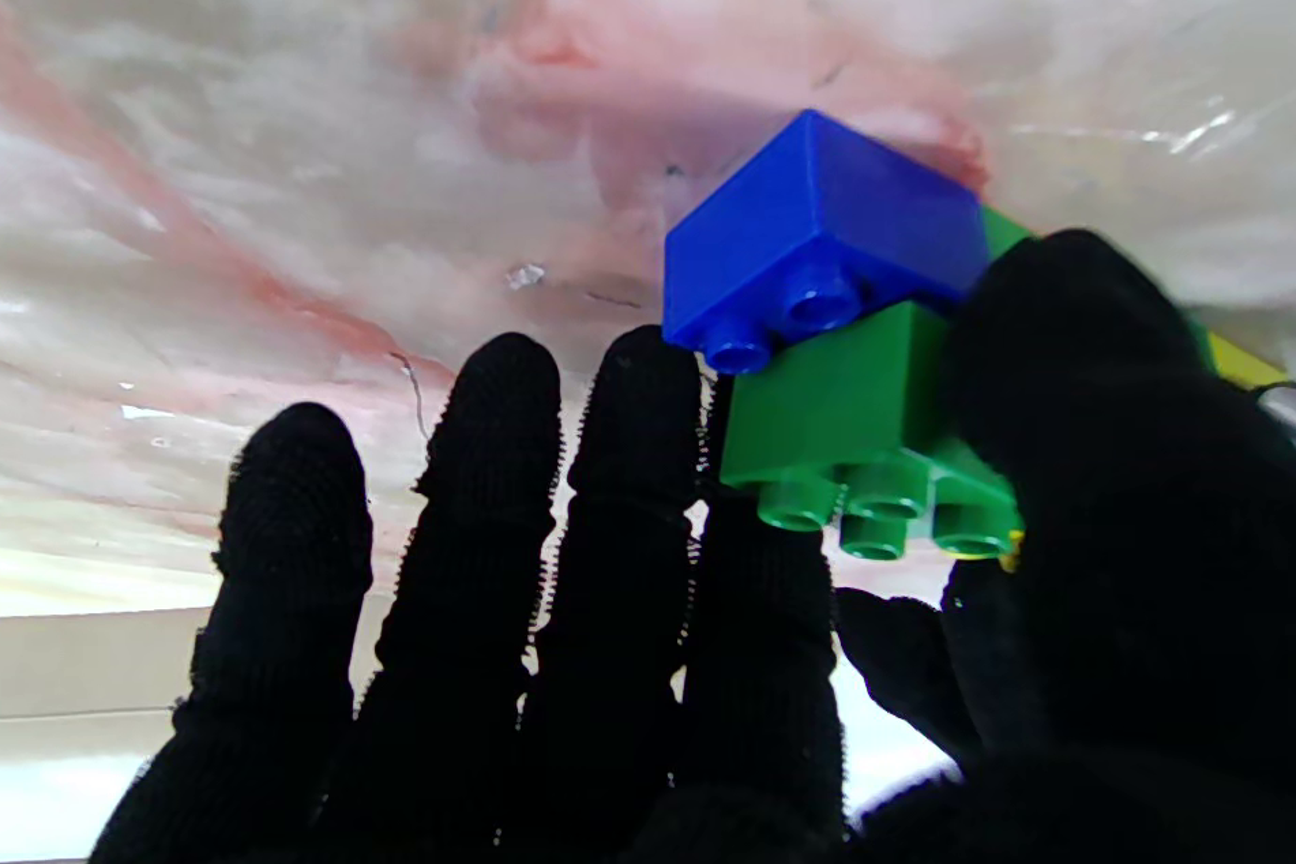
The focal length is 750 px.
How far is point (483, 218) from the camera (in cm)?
11.7
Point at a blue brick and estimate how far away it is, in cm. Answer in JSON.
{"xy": [836, 232], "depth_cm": 8.3}
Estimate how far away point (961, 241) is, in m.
0.09
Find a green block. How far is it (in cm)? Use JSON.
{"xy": [846, 453], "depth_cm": 8.8}
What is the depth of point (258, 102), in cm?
9.9
